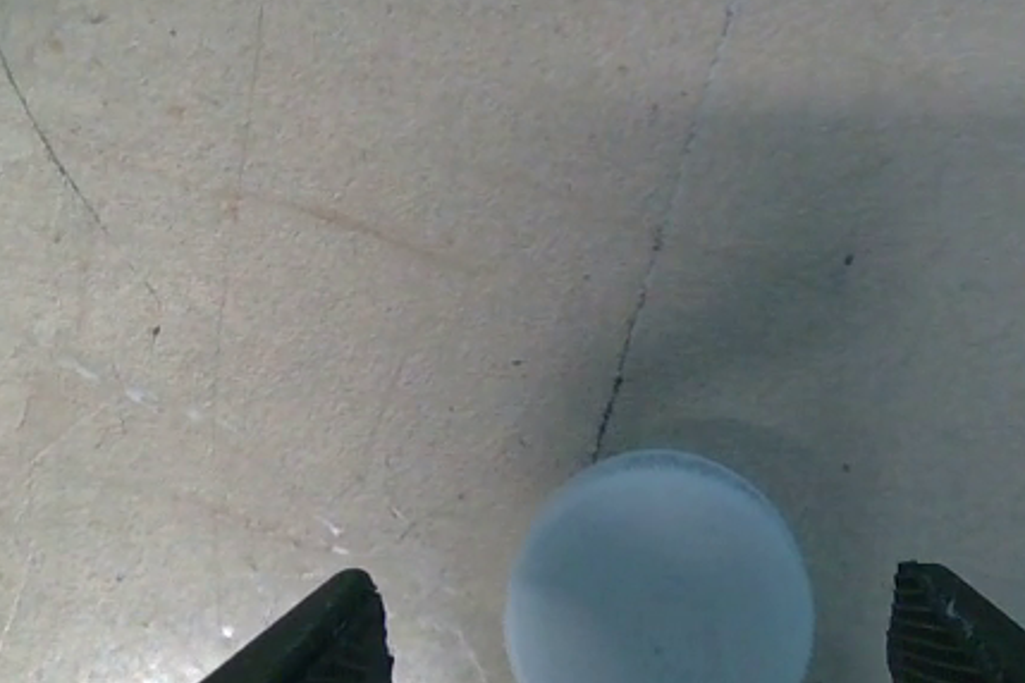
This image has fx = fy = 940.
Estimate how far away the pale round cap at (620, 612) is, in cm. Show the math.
Actual size ≈ 3.8 cm
Endpoints: (505, 612), (813, 612)
Size in pixels = 813 - 505 = 308 px
Distance = focal length × actual size / size in pixels = 940 × 3.8 / 308 = 11.6 cm
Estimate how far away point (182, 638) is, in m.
0.130
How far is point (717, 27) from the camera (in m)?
0.128
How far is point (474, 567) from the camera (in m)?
0.128
